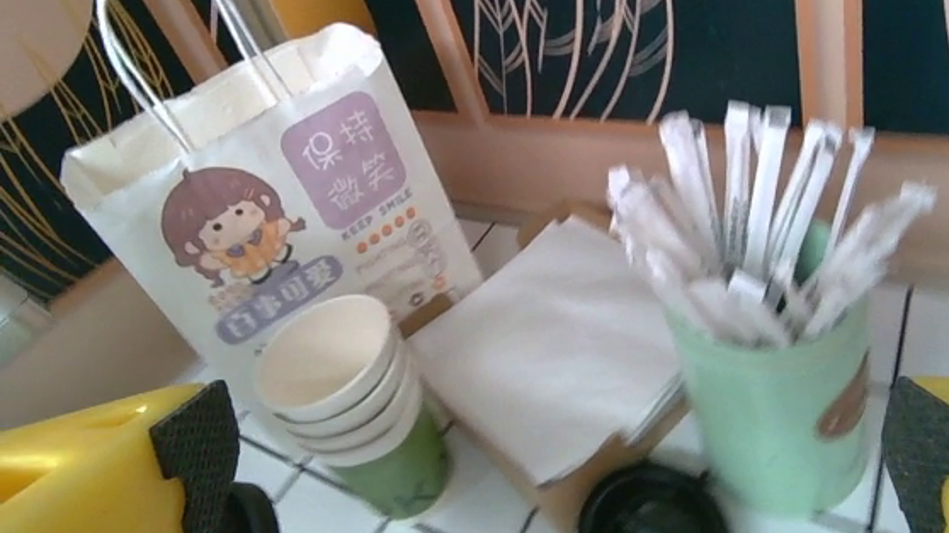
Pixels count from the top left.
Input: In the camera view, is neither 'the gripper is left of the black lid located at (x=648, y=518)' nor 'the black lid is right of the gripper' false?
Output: yes
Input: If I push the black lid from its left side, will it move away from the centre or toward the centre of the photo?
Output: away from the centre
